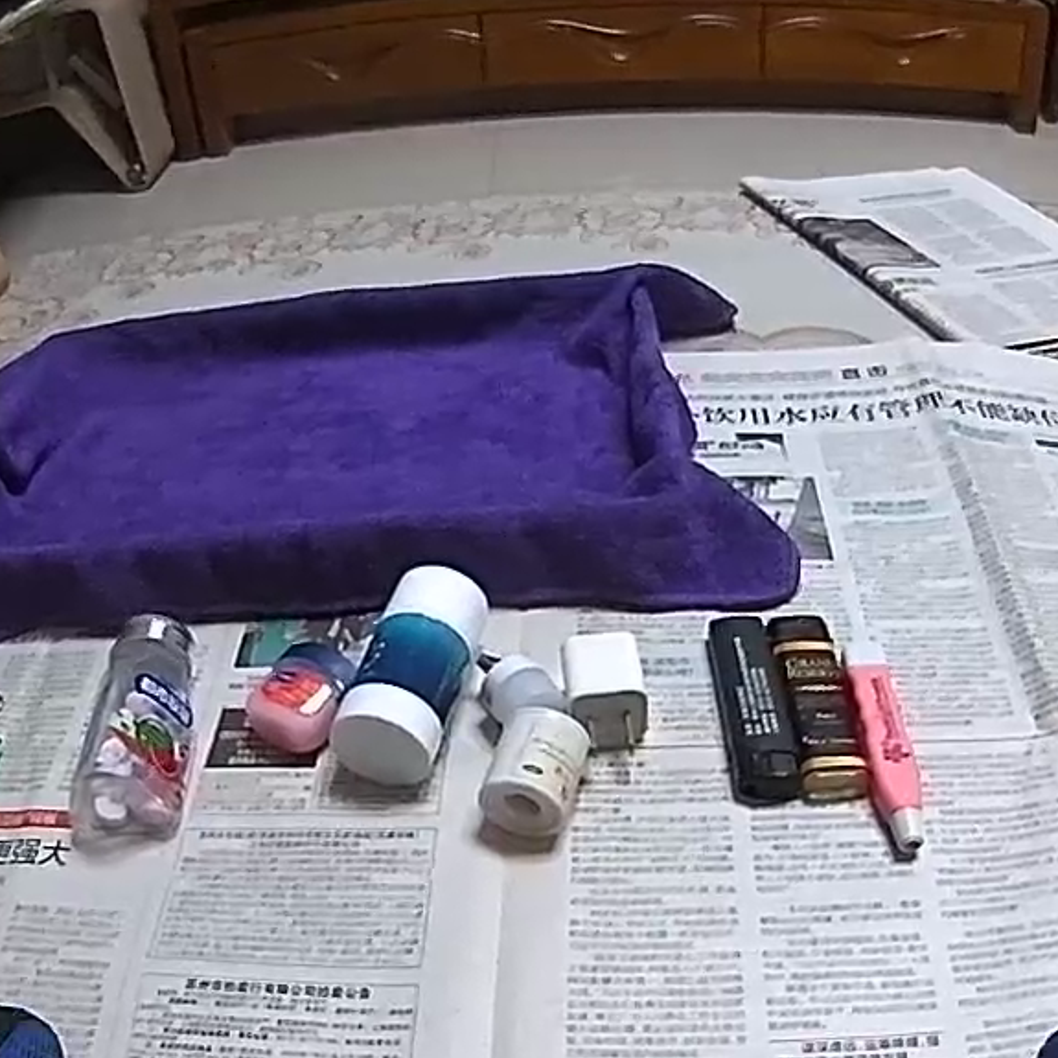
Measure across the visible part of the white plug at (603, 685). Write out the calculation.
Real size: about 4.0 cm
Edges: (603, 632), (603, 749)
Apparent size = 749 - 632 = 117 px
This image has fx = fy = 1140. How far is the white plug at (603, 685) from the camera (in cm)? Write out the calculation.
Distance from the camera = focal length * real size / apparent size = 1140 * 4.0 / 117 = 39.0 cm
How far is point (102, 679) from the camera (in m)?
0.422
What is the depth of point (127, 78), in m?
1.908
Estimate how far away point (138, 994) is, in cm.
32.6
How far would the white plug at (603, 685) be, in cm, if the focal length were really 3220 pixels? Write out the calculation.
Distance from the camera = focal length * real size / apparent size = 3220 * 4.0 / 117 = 110.1 cm
